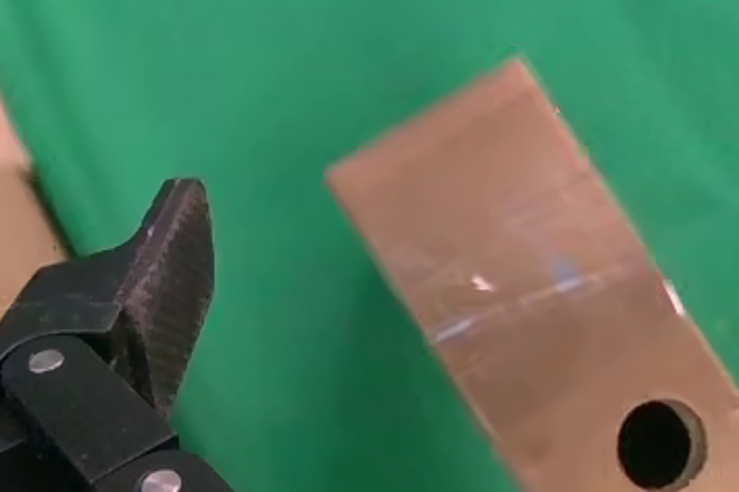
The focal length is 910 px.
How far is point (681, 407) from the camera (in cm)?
19.5
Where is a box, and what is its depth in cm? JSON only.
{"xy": [619, 422], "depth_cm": 19.4}
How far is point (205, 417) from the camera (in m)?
0.409
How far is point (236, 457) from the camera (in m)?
0.409
